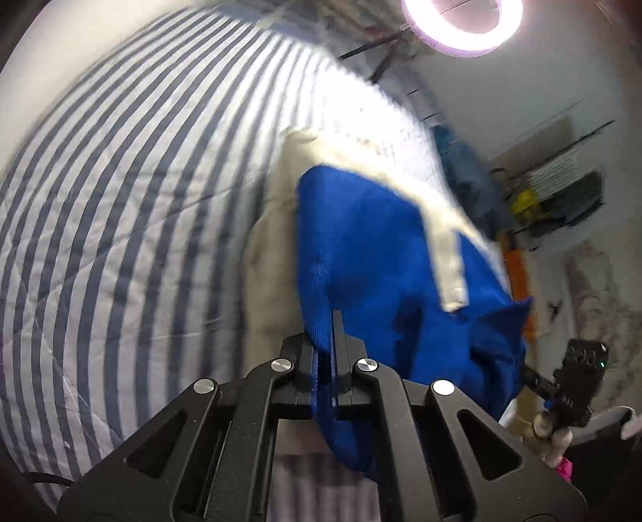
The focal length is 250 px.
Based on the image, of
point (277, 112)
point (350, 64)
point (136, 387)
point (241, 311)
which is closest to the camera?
point (136, 387)

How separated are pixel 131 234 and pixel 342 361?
0.514ft

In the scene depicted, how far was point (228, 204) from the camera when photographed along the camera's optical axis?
0.19 metres

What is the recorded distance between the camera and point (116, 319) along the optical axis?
113 mm

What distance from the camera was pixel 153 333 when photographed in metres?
0.13

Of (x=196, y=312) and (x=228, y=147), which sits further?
(x=228, y=147)

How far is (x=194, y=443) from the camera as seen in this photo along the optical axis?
43 millimetres

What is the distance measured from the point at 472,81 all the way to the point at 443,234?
1.93 m

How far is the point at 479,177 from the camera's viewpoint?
50.1 centimetres

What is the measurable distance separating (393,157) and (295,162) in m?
0.27

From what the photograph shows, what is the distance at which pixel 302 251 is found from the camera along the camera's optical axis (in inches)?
4.90

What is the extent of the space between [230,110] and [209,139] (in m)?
0.05

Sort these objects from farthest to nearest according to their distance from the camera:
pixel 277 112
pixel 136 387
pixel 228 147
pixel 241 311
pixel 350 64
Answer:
1. pixel 350 64
2. pixel 277 112
3. pixel 228 147
4. pixel 241 311
5. pixel 136 387

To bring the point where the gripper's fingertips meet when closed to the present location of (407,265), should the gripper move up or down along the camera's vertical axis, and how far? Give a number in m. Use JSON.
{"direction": "up", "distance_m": 0.028}

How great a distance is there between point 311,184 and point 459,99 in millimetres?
2057

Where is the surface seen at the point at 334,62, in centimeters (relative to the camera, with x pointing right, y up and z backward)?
(3.1, 43.5, -43.2)

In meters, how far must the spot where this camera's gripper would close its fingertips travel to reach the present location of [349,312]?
0.02

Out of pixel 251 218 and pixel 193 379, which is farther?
pixel 251 218

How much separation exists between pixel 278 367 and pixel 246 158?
0.631 ft

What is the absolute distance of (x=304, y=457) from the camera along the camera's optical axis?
0.15m

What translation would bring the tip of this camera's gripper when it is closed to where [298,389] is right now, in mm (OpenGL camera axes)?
(-7, -9, 58)

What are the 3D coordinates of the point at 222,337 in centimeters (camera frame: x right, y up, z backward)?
(-6.7, -5.6, -15.3)

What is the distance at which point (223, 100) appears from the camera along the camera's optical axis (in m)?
0.22

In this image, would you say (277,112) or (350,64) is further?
(350,64)

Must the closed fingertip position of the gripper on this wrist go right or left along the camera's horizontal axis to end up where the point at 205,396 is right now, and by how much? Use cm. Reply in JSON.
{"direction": "left", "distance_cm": 3.4}

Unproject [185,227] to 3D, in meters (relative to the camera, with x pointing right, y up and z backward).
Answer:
(-0.098, 0.021, -0.160)

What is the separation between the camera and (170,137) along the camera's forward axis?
170 mm
